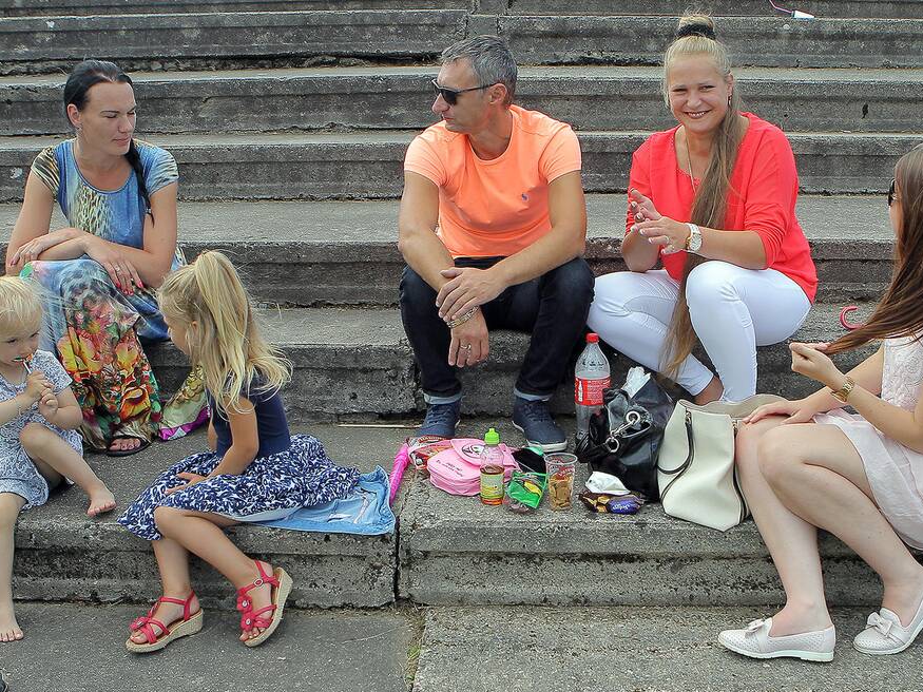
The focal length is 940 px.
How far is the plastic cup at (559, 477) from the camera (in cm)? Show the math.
Edges: (561, 452), (562, 510)
True size ≈ 17.9 cm
Size in pixels = √((562 − 561)² + (510 − 452)²) = 58 px
Depth = focal length × true size / size in pixels = 940 × 17.9 / 58 = 290.1 cm
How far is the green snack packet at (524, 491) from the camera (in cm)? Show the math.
Edges: (521, 471), (521, 513)
True size ≈ 13.1 cm
Size in pixels = 513 − 471 = 42 px
Depth = focal length × true size / size in pixels = 940 × 13.1 / 42 = 293.2 cm
